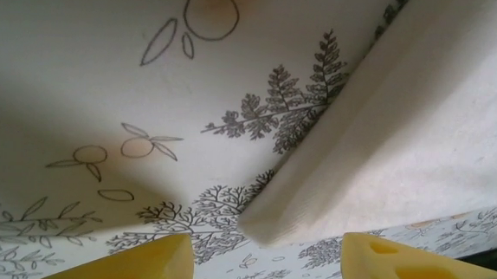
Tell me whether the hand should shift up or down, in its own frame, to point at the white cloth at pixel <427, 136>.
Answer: up
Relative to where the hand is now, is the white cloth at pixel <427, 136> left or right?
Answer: right
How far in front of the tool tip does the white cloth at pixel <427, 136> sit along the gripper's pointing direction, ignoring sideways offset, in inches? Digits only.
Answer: 0.4
